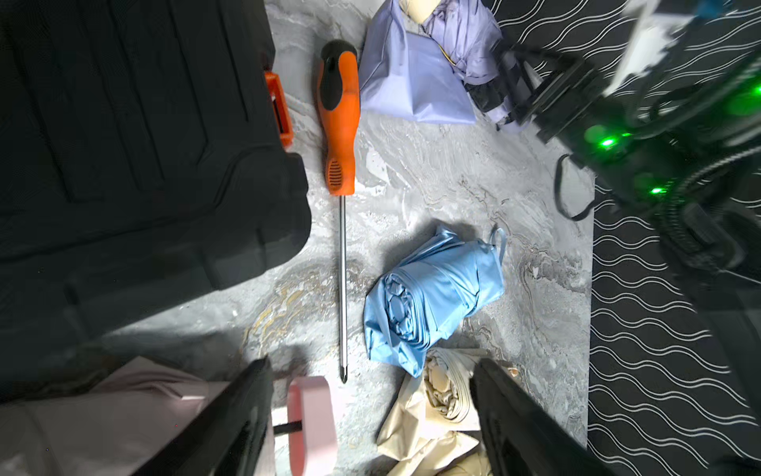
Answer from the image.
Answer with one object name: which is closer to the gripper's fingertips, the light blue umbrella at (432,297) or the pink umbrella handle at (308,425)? pink umbrella handle
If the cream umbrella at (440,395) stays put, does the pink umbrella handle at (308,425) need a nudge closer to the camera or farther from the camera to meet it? farther
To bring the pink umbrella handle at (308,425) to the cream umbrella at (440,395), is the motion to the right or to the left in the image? right
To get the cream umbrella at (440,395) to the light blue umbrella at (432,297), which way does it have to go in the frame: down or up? up
